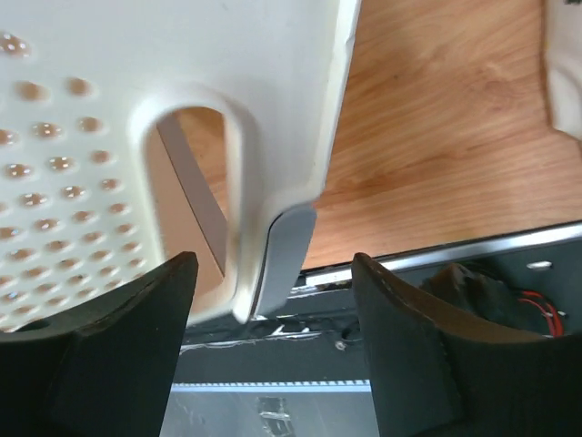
Query: i need the depth for the spot at pixel [57, 317]
Result: The z-distance from the camera to the spot at pixel [57, 317] is 8.3 cm.
Query: Compute the depth of the spot at pixel [423, 325] in camera coordinates.
Result: Relative to the camera, the spot at pixel [423, 325] sits at a depth of 7.6 cm.
Query: The spot at pixel [186, 370] and the spot at pixel [306, 137]: which one is nearer to the camera?
Result: Between the spot at pixel [186, 370] and the spot at pixel [306, 137], the lens is nearest to the spot at pixel [306, 137].
Query: Need to know the nearer one: the spot at pixel [519, 90] or the spot at pixel [364, 289].
Result: Of the spot at pixel [519, 90] and the spot at pixel [364, 289], the camera is closer to the spot at pixel [364, 289].
